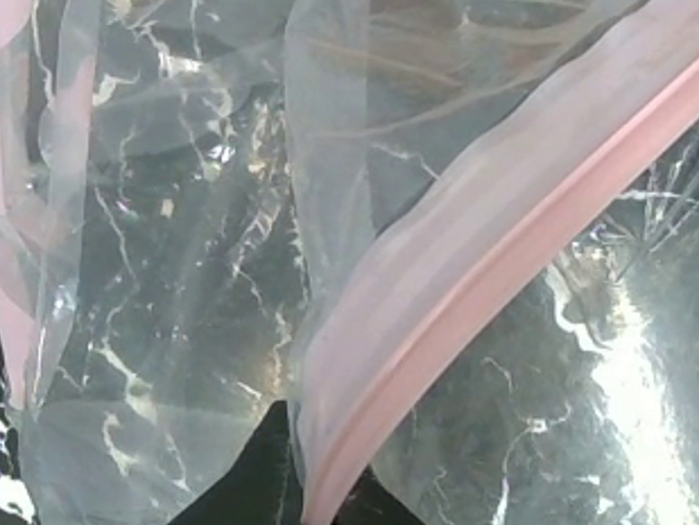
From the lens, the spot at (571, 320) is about 12 inches away.
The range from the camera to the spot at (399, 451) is 12 inches.
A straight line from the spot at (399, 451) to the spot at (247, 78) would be 6 inches long.
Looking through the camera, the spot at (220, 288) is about 12 inches away.
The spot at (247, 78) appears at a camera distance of 12 inches.
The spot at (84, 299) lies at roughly 13 inches from the camera.
